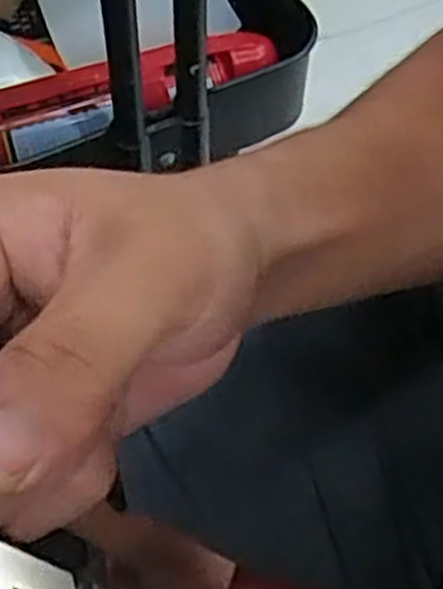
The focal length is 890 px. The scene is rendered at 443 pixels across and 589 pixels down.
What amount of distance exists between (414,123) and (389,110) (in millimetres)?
11

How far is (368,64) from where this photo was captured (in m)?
1.403

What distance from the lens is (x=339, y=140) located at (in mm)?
317

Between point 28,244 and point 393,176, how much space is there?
15.7 cm

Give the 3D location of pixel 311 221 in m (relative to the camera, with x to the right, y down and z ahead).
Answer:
(0.027, -0.023, 0.279)

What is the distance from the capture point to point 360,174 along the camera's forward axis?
306 mm

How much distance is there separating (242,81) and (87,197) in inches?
18.71

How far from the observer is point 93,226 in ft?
0.655

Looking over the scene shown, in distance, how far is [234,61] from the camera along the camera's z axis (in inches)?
27.26

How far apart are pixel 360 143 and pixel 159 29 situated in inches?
15.81

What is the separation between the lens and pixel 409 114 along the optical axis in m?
0.335

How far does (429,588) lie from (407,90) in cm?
23.5

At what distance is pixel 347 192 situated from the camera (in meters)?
0.297

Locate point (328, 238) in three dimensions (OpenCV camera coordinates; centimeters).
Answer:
(3.3, -1.8, 28.6)

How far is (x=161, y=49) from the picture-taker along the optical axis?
69.4 cm

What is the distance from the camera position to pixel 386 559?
462mm

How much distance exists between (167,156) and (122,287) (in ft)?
1.604

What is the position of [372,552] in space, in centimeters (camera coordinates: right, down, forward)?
(6.9, 11.9, 46.3)
